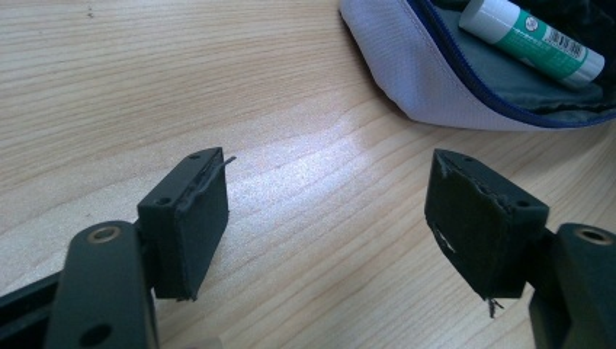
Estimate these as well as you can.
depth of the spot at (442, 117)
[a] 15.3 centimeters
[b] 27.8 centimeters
a

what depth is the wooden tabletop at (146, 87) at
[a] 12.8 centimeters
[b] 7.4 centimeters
a

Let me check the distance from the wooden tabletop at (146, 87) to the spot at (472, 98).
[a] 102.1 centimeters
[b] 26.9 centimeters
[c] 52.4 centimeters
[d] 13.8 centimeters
d

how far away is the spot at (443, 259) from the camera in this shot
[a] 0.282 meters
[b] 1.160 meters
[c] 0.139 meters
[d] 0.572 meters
c

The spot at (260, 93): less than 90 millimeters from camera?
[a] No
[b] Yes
a

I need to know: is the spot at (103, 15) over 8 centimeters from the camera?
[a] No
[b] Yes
b

